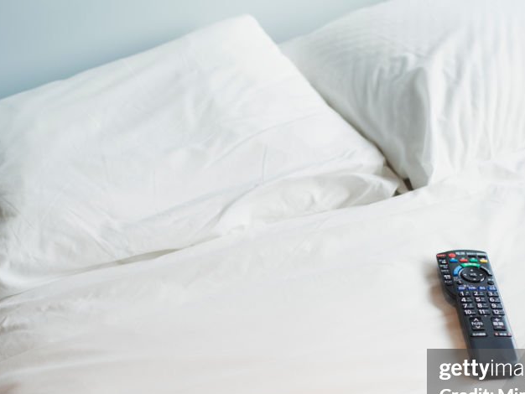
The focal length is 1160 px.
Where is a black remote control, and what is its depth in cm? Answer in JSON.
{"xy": [477, 303], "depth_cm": 152.9}
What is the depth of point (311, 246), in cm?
165.1
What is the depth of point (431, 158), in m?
1.798
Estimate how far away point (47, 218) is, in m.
1.611
